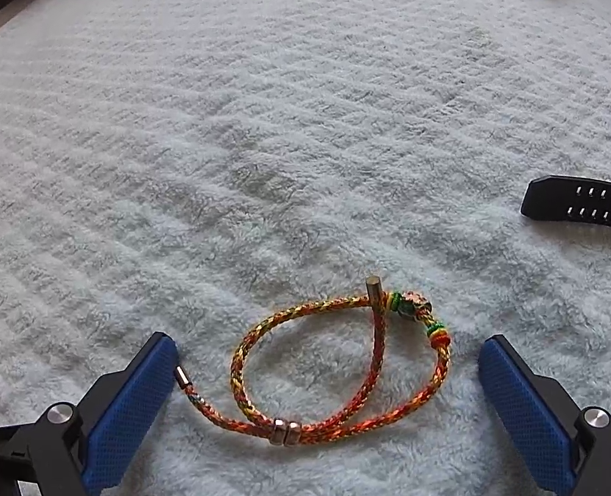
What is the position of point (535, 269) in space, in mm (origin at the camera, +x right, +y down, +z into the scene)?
(81, 8, 114)

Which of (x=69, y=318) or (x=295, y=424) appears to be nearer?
(x=295, y=424)

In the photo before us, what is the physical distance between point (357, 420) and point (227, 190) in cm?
9.4

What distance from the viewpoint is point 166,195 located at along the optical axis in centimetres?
14.1

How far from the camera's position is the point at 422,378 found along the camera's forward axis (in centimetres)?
9.8

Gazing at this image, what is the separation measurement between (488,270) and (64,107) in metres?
0.247

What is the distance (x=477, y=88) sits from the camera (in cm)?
17.3

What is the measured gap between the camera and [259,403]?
0.098 meters

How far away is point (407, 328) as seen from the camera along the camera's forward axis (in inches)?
4.17

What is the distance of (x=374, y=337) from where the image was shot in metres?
0.105

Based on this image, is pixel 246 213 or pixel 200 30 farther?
pixel 200 30

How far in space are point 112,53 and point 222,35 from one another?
0.291 ft

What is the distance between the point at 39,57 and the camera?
0.811ft

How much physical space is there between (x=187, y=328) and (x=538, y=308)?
114 mm

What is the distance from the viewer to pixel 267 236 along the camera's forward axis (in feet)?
0.419

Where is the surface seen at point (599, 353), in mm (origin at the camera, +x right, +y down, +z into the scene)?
(98, 37, 94)

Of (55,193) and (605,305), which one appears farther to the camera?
(55,193)

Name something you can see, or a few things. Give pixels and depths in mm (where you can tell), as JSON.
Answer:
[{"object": "pale fleecy blanket", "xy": [266, 116], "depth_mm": 163}, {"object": "braided orange-and-yellow cord bracelet", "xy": [340, 372]}]
